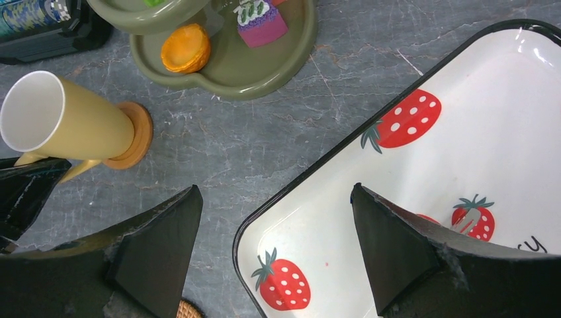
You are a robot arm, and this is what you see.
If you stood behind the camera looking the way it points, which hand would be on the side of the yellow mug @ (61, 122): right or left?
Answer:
Left.
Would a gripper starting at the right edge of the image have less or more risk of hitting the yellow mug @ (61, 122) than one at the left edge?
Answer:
Less.
